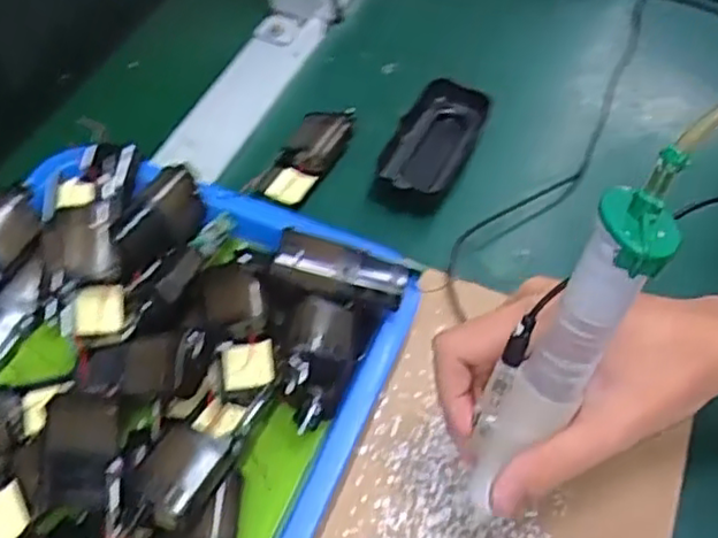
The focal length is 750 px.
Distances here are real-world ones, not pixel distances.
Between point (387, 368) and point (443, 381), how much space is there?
3.54 inches

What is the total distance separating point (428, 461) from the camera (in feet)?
1.370

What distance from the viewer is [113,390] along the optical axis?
1.305 ft

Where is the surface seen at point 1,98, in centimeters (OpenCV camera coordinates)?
(-46.7, -22.3, 98.6)

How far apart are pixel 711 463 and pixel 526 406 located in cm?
16.2

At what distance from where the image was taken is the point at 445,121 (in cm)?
56.4

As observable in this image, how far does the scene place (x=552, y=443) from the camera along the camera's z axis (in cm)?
31.9

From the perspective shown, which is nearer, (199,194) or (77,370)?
(77,370)

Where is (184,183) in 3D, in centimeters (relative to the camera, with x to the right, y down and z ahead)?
(-10.9, -5.4, 47.1)

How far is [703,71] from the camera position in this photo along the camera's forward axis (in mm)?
649

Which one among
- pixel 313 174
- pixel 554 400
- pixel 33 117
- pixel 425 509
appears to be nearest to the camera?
pixel 554 400

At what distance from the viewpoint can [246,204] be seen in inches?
18.84

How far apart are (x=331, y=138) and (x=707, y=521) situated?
1.087ft

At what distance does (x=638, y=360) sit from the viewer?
32.6 cm

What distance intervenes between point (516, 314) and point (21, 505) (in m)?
0.250

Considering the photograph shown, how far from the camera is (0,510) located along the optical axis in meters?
0.358

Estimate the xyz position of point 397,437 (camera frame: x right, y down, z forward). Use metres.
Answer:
(0.022, 0.095, 0.424)

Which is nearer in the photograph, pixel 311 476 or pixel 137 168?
pixel 311 476

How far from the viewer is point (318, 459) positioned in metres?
0.407

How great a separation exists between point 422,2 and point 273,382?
1.379ft

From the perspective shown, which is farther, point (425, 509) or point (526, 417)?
point (425, 509)

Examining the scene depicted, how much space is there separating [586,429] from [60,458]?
241mm

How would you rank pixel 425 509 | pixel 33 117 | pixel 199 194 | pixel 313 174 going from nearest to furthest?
pixel 425 509 → pixel 199 194 → pixel 313 174 → pixel 33 117
